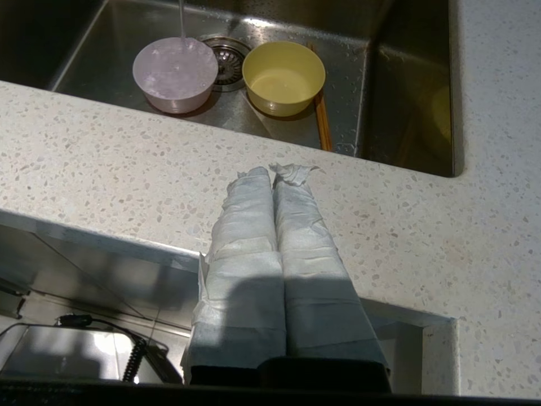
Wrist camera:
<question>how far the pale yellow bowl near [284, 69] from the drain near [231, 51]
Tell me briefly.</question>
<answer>Around 9.7 centimetres, point to point.</answer>
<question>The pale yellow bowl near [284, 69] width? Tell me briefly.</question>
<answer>Around 11.7 centimetres across.</answer>
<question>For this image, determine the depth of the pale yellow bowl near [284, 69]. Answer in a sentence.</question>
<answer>It's about 56.7 centimetres away.</answer>
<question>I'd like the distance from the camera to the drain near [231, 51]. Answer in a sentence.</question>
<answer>It's 59.7 centimetres away.</answer>
